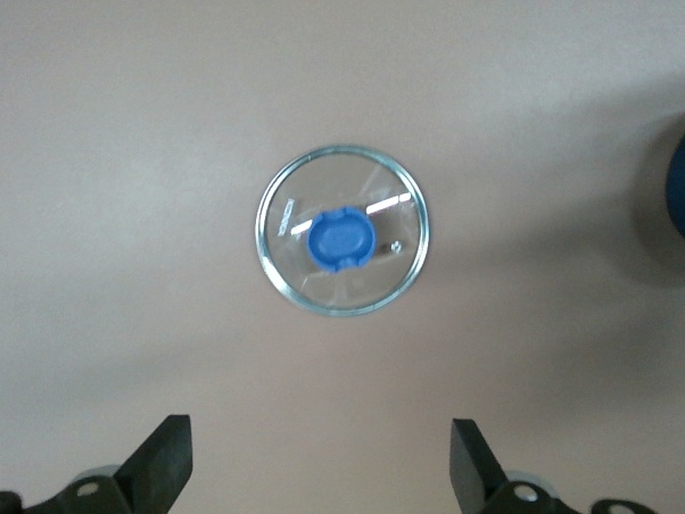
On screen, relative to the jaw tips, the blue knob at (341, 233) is higher.
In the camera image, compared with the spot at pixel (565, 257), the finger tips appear lower.
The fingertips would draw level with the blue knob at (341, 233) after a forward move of 24.0 cm.
